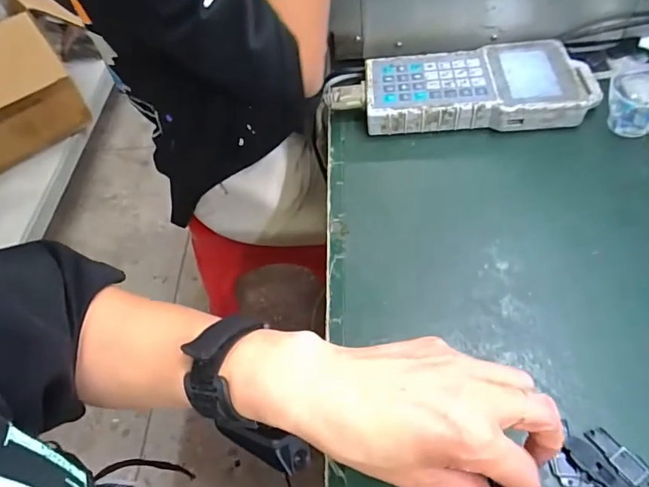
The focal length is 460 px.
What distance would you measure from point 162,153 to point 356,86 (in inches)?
13.56

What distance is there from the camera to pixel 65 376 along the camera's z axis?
25.3cm

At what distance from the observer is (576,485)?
0.896 ft

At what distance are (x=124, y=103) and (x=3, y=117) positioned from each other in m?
0.662

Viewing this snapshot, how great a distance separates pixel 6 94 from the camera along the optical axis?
1.064m

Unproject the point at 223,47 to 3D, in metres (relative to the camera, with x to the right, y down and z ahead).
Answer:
(-0.085, -0.165, 0.390)

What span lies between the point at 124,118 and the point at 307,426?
1.760 m

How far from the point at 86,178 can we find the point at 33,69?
48.3 cm

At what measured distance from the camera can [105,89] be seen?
1494mm

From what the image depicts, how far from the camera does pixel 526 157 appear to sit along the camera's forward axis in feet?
1.453

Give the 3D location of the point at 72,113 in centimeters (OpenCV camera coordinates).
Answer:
(-66.3, -34.1, 122.1)

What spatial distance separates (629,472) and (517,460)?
0.327ft

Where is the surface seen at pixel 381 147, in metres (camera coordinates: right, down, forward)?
(0.056, -0.095, 0.460)

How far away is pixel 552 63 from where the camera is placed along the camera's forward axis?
46.3cm

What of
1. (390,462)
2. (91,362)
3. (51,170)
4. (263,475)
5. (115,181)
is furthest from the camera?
(115,181)

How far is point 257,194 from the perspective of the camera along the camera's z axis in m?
0.641

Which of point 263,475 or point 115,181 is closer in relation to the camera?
point 263,475

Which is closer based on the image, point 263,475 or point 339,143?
point 339,143

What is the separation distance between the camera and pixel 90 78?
1.467m

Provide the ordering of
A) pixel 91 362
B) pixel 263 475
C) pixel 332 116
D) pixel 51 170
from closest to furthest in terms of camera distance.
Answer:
pixel 91 362 < pixel 332 116 < pixel 263 475 < pixel 51 170

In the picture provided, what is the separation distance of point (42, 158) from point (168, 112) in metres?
0.854

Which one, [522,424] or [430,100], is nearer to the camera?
[522,424]

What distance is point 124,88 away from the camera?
23.49 inches
